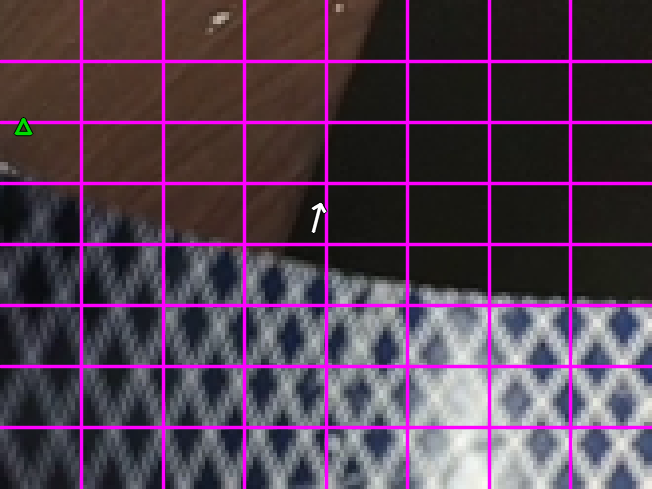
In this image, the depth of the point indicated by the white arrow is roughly thirty centimetres.
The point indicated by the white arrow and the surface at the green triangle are seventeen centimetres apart.
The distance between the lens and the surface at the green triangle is thirty-eight centimetres.
